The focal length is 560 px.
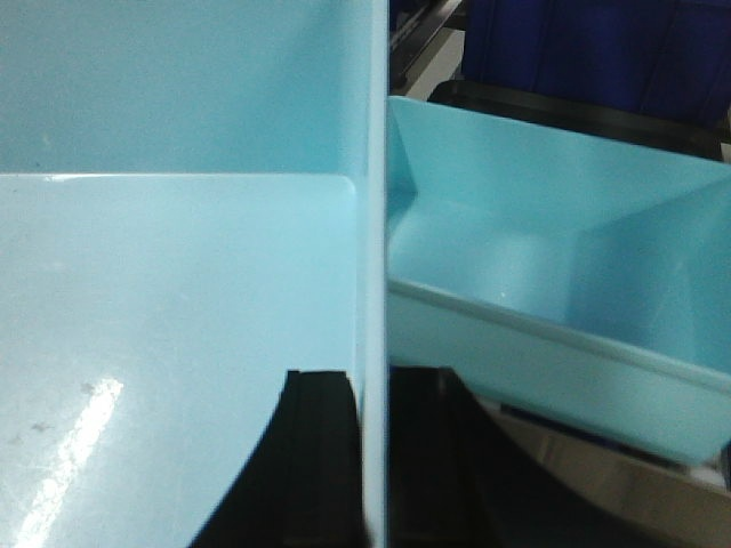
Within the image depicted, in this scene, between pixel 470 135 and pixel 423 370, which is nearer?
pixel 423 370

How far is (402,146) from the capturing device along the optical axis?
555 millimetres

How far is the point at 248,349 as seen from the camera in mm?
184

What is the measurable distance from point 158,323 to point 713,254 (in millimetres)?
441

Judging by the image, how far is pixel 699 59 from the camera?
0.617m

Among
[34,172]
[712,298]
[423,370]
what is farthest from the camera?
[712,298]

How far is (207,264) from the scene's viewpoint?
0.660 ft

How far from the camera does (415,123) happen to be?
1.745 ft

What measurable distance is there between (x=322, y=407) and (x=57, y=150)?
17.4 centimetres

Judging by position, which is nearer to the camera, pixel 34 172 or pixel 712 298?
pixel 34 172

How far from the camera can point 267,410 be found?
0.175 meters

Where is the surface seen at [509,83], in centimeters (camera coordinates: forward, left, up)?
(73.3, -18.7, 22.2)

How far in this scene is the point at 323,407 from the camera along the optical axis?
0.096 meters

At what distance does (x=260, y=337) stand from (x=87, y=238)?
0.253 feet

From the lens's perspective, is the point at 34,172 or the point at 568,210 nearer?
the point at 34,172

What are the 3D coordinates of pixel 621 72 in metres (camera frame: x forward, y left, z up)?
(0.663, -0.299, 0.213)

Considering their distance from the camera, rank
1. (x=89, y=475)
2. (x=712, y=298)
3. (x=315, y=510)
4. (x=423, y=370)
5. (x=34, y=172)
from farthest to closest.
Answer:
(x=712, y=298) > (x=34, y=172) > (x=89, y=475) > (x=423, y=370) > (x=315, y=510)

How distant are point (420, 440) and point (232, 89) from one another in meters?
0.150

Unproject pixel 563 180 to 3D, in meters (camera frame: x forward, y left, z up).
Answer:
(0.516, -0.181, 0.068)

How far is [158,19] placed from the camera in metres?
0.178

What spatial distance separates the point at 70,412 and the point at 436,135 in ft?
1.397

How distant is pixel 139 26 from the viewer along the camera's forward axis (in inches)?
7.08

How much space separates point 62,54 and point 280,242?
0.307 ft
